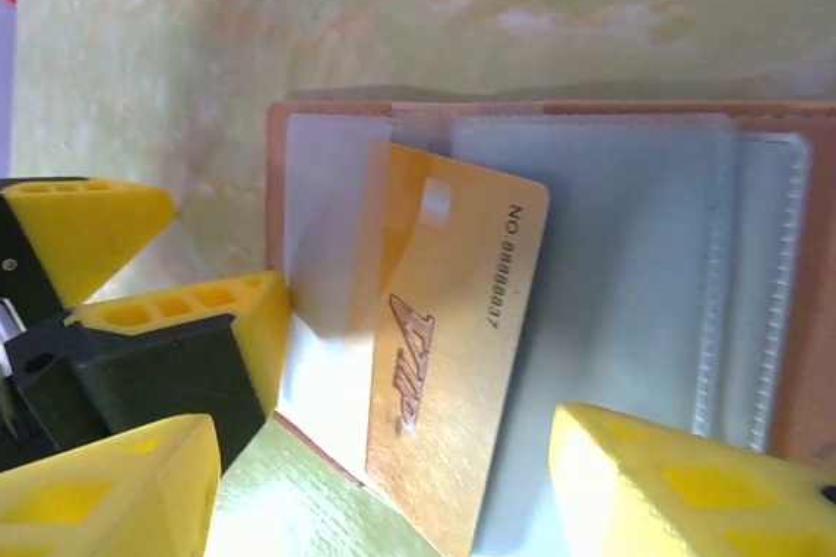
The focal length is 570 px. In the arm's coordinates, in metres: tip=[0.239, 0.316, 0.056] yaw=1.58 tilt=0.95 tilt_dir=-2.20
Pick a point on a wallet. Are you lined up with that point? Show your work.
Wallet: pixel (681, 310)
Spot straight below the gripper: (523, 393)
Offset right in the image ≈ 0.032 m
Offset up in the image ≈ 0.019 m
Image right, in the arm's axes = (cos(yaw), sin(yaw)) = (cos(1.58), sin(1.58)) = (-0.009, 1.000)
Image up, in the arm's axes = (-sin(yaw), cos(yaw)) = (-1.000, -0.009)
Move = offset right × image right + offset up × image up = 0.032 × (-0.009, 1.000) + 0.019 × (-1.000, -0.009) = (-0.019, 0.032) m
New position = tip + move = (0.239, 0.316) + (-0.019, 0.032) = (0.220, 0.348) m
Length of the move = √((-0.019)² + 0.032²) = 0.037 m
Lined up (within 0.02 m)? 0.037 ≥ 0.02, so no
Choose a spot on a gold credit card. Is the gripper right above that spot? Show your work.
Gold credit card: pixel (450, 233)
Spot straight below the gripper: (523, 393)
Offset right in the image ≈ -0.014 m
Offset up in the image ≈ 0.034 m
Image right, in the arm's axes = (cos(yaw), sin(yaw)) = (cos(1.58), sin(1.58)) = (-0.009, 1.000)
Image up, in the arm's axes = (-sin(yaw), cos(yaw)) = (-1.000, -0.009)
Move = offset right × image right + offset up × image up = -0.014 × (-0.009, 1.000) + 0.034 × (-1.000, -0.009) = (-0.034, -0.014) m
New position = tip + move = (0.239, 0.316) + (-0.034, -0.014) = (0.205, 0.302) m
Length of the move = √((-0.034)² + (-0.014)²) = 0.037 m
Lined up (within 0.02 m)? 0.037 ≥ 0.02, so no
